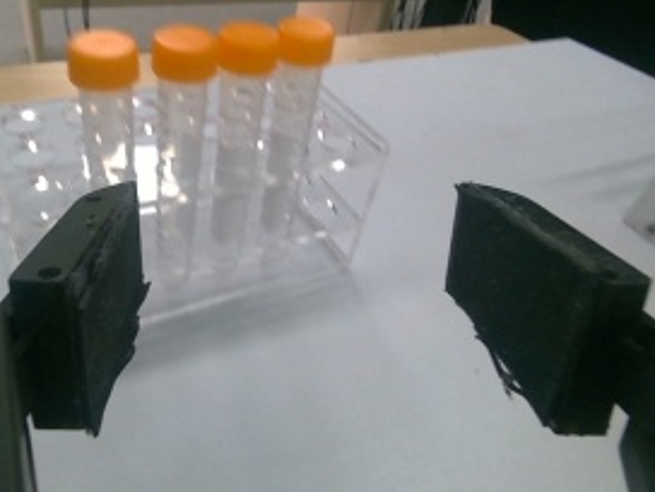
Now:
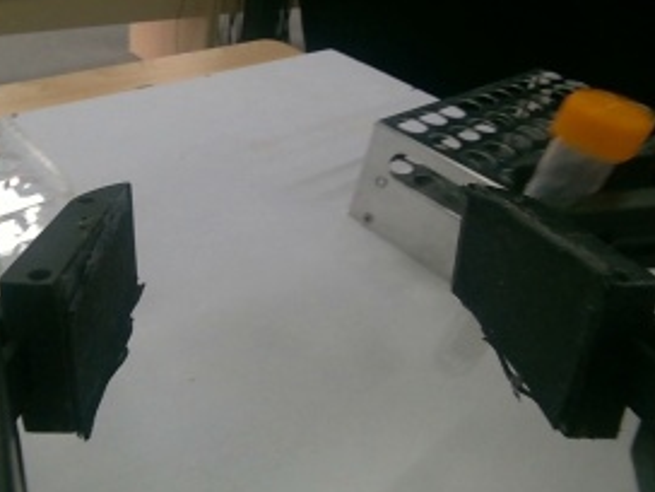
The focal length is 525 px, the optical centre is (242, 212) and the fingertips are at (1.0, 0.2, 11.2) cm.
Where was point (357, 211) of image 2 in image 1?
[638, 219]
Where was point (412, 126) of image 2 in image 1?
out of view
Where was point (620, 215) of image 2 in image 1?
out of view
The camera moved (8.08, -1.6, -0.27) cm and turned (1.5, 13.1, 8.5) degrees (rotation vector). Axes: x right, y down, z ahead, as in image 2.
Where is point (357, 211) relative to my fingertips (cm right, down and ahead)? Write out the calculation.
In image 1: (638, 219)
Lens distortion: small
Corrected for the turn = (638, 219) rotated by (-1.5, -13.1, -8.5) degrees = (473, 188)
Shift in x = 473 − 357 = 116 px
Pixels from centre = 473 − 242 = 231 px
Depth = (focal length × move right − pixels from centre × move ahead) / shift = (525 × 8.08 − 231 × (-0.27)) / 116 = (4242 − (-62.37)) / 116 = 4304.37 / 116 = 37.1 cm
Right of the camera = (x − centre x) × depth / focal length = (357 − 242) × 37.1 / 525 = 8.1 cm
Down from the camera = (y − centre y) × depth / focal length = (211 − 212) × 37.1 / 525 = -0.1 cm
Offset = (right, down, depth) − fingertips = (8.1, -0.1, 37.1) − (1.0, 0.2, 11.2) = (7.1, -0.3, 25.9) cm
If I closed now, would that point be between the fingertips? no
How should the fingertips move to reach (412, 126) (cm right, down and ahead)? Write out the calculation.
In image 1: out of view, so can't triangulate
Depth by eye ≈ 32.9 cm
Right of the camera = (x − centre x) × depth / focal length = (412 − 242) × 32.9 / 525 = 10.7 cm
Down from the camera = (y − centre y) × depth / focal length = (126 − 212) × 32.9 / 525 = -5.4 cm
Offset = (right, down, depth) − fingertips = (10.7, -5.4, 32.9) − (1.0, 0.2, 11.2) = (9.7, -5.6, 21.7) cm
If I closed now, would that point be between the fingertips? no
